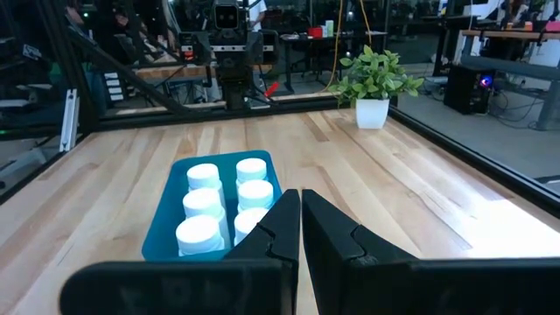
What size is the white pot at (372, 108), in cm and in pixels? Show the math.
Physical size ≈ 6.1 cm
Edge pixels: (356, 113), (387, 113)
Size in pixels = 387 - 356 = 31 px
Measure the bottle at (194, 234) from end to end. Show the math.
Physical size ≈ 3.3 cm
Edge pixels: (176, 237), (219, 231)
Size in pixels = √((219 - 176)² + (237 - 231)²) = 43 px
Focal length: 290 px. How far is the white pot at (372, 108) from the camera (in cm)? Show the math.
Depth = focal length · physical size / size in pixels = 290 · 6.1 / 31 = 57.1 cm
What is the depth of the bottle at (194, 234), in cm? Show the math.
Depth = focal length · physical size / size in pixels = 290 · 3.3 / 43 = 22.3 cm
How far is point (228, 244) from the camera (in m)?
0.276
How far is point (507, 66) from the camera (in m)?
2.741
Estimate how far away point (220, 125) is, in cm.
67.9
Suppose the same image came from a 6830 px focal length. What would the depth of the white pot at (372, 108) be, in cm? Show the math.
Depth = focal length · physical size / size in pixels = 6830 · 6.1 / 31 = 1344.0 cm
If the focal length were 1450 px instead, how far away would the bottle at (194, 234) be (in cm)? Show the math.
Depth = focal length · physical size / size in pixels = 1450 · 3.3 / 43 = 111.3 cm
